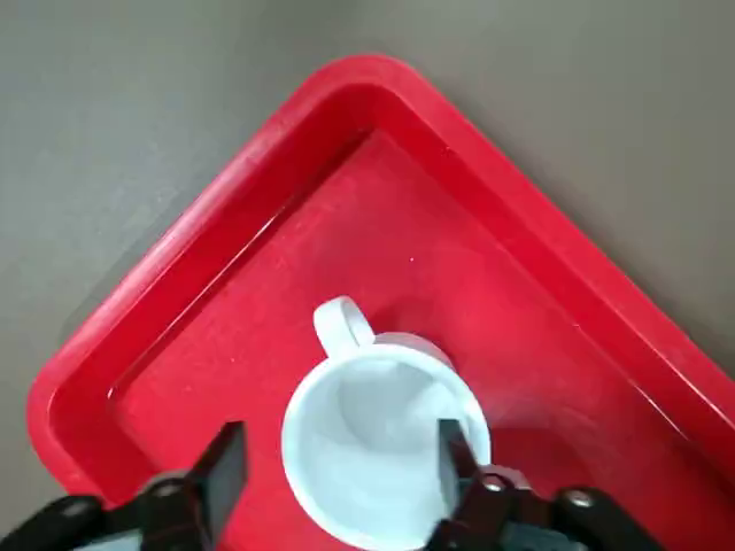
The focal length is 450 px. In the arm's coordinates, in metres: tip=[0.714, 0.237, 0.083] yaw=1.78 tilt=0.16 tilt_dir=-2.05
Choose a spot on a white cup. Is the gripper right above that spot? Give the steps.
White cup: at (385, 441)
Going straight down, the gripper lands at: (364, 393)
Error right in the image ≈ 0.010 m
Error up in the image ≈ -0.020 m
Image right, in the arm's axes = (cos(yaw), sin(yaw)) = (cos(1.78), sin(1.78)) = (-0.208, 0.978)
Image up, in the arm's axes = (-sin(yaw), cos(yaw)) = (-0.978, -0.208)
Move = error right × image right + error up × image up = 0.010 × (-0.208, 0.978) + (-0.020) × (-0.978, -0.208) = (0.017, 0.014) m
Goal = tip + move = (0.714, 0.237) + (0.017, 0.014) = (0.731, 0.251) m
Length of the move = √(0.017² + 0.014²) = 0.022 m
Lined up (within 0.02 m)? 0.022 ≥ 0.02, so no
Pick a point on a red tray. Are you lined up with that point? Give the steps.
Red tray: at (208, 299)
Going straight down, the gripper lands at: (364, 393)
Error right in the image ≈ -0.088 m
Error up in the image ≈ 0.042 m
Image right, in the arm's axes = (cos(yaw), sin(yaw)) = (cos(1.78), sin(1.78)) = (-0.208, 0.978)
Image up, in the arm's axes = (-sin(yaw), cos(yaw)) = (-0.978, -0.208)
Move = error right × image right + error up × image up = -0.088 × (-0.208, 0.978) + 0.042 × (-0.978, -0.208) = (-0.023, -0.095) m
Goal = tip + move = (0.714, 0.237) + (-0.023, -0.095) = (0.691, 0.142) m
Length of the move = √((-0.023)² + (-0.095)²) = 0.098 m
Lined up (within 0.02 m)? 0.098 ≥ 0.02, so no
